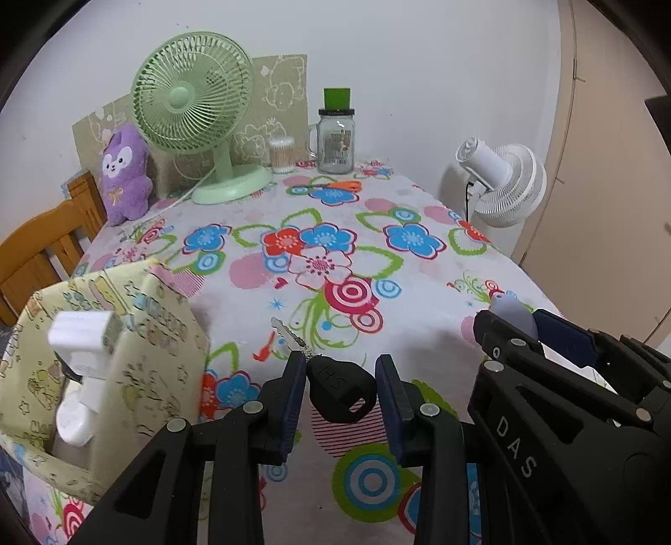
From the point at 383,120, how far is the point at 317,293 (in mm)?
567

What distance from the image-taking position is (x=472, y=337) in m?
0.214

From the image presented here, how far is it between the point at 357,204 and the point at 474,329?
30.9cm

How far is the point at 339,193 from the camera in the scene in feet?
1.377

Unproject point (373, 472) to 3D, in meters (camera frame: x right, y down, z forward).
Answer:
(0.023, 0.117, 0.138)

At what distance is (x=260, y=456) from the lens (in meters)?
0.062

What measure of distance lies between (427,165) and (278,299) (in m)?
0.690

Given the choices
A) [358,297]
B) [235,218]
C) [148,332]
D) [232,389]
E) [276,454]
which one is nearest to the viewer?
[276,454]

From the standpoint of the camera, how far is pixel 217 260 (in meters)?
0.291

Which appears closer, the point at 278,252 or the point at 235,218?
the point at 278,252

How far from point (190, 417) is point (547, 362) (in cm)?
19.9

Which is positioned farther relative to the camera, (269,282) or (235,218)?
(235,218)

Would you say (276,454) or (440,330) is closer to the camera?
(276,454)

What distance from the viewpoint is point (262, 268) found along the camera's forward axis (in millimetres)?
279

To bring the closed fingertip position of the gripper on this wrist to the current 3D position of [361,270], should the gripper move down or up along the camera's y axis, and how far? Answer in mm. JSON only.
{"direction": "up", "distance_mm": 59}

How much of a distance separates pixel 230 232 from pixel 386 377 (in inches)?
12.68

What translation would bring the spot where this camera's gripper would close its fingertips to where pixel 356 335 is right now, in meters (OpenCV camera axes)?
(0.016, 0.001, 0.087)

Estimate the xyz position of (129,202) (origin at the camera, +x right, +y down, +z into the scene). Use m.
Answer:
(-0.431, -0.187, 0.377)

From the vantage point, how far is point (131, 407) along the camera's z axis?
0.272ft

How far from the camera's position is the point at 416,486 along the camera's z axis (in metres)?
0.129

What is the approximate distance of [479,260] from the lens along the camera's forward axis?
11.60 inches

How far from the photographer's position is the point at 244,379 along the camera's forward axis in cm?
18.6

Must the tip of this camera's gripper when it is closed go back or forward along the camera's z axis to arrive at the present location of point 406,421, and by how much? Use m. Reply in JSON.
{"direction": "back", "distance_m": 0.061}

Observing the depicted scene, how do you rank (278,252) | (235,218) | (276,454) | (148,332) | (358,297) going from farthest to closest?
(235,218)
(278,252)
(358,297)
(148,332)
(276,454)

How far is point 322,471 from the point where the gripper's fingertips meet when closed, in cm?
8.2

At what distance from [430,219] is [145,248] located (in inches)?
17.72

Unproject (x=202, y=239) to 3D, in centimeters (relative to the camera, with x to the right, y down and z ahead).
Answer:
(-19.6, -7.8, 33.1)
